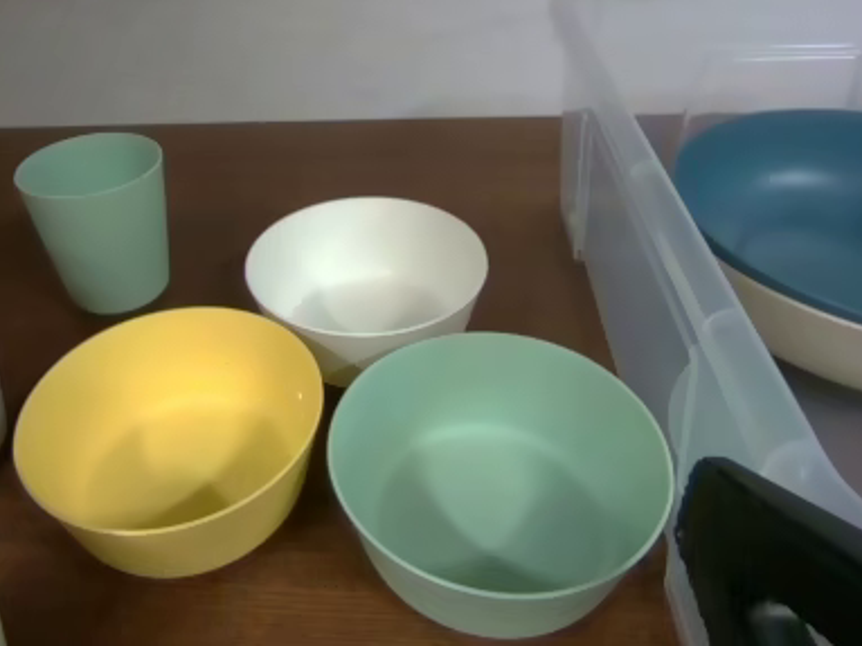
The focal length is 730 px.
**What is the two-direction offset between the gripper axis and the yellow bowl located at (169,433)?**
7.3cm left, 13.8cm down

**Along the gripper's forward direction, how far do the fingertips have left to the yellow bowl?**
17.2cm

